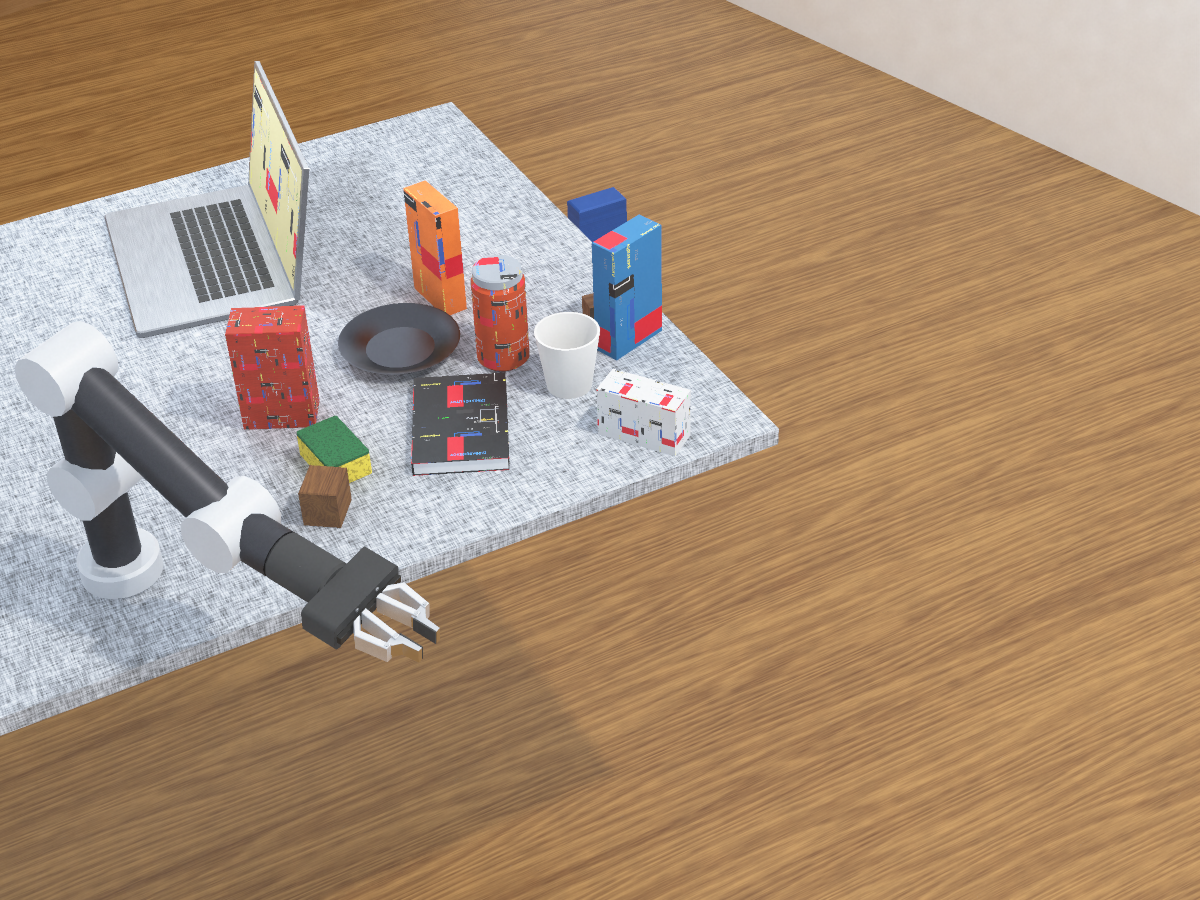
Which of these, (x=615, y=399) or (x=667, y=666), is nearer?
(x=615, y=399)

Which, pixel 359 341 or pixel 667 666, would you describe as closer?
pixel 359 341

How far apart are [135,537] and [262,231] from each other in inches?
29.61

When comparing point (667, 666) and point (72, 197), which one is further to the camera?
point (72, 197)

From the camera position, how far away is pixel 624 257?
7.719 feet

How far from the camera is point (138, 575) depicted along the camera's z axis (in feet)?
6.86

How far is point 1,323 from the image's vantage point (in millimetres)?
2554

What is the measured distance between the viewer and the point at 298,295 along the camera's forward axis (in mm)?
2560

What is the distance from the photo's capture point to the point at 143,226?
2725 millimetres

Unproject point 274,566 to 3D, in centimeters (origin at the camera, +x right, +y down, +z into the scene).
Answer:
(-34.9, 12.5, 189.0)

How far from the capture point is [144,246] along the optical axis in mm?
2681

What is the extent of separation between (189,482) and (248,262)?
0.79 meters

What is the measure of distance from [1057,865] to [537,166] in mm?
2469

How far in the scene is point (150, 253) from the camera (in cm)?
266.5

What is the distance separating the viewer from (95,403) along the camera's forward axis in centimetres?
191.4

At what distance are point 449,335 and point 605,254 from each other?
27.4 cm

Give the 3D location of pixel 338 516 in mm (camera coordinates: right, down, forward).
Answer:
(-322, 82, 2177)
